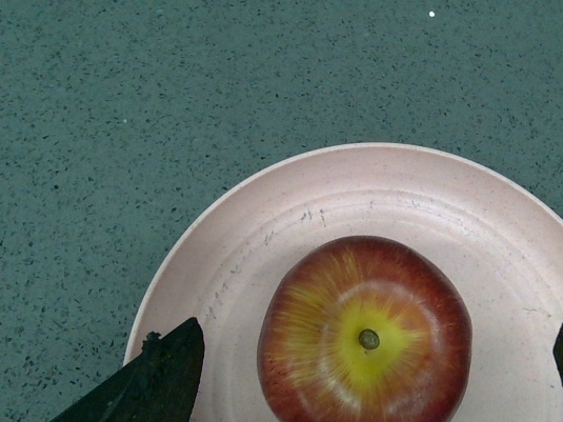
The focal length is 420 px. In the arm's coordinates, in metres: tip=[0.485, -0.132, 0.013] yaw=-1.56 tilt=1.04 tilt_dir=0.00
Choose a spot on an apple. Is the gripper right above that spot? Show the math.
Apple: pixel (364, 347)
Where the gripper would land: (364, 370)
Gap right in the image ≈ 0.000 m
Gap up in the image ≈ 0.006 m
Image right, in the arm's axes = (cos(yaw), sin(yaw)) = (cos(-1.56), sin(-1.56)) = (0.011, -1.000)
Image up, in the arm's axes = (-sin(yaw), cos(yaw)) = (1.000, 0.011)
Move = gap right × image right + gap up × image up = 0.000 × (0.011, -1.000) + 0.006 × (1.000, 0.011) = (0.006, 0.000) m
New position = tip + move = (0.485, -0.132) + (0.006, 0.000) = (0.491, -0.132) m
Length of the move = √(0.006² + 0.000²) = 0.006 m
Lined up (within 0.02 m)? 0.006 < 0.02, so yes
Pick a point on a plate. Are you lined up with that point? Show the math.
Plate: pixel (505, 264)
Where the gripper would land: (364, 370)
Gap right in the image ≈ 0.081 m
Gap up in the image ≈ 0.072 m
Image right, in the arm's axes = (cos(yaw), sin(yaw)) = (cos(-1.56), sin(-1.56)) = (0.011, -1.000)
Image up, in the arm's axes = (-sin(yaw), cos(yaw)) = (1.000, 0.011)
Move = gap right × image right + gap up × image up = 0.081 × (0.011, -1.000) + 0.072 × (1.000, 0.011) = (0.073, -0.080) m
New position = tip + move = (0.485, -0.132) + (0.073, -0.080) = (0.558, -0.212) m
Length of the move = √(0.073² + (-0.080)²) = 0.108 m
Lined up (within 0.02 m)? 0.108 ≥ 0.02, so no
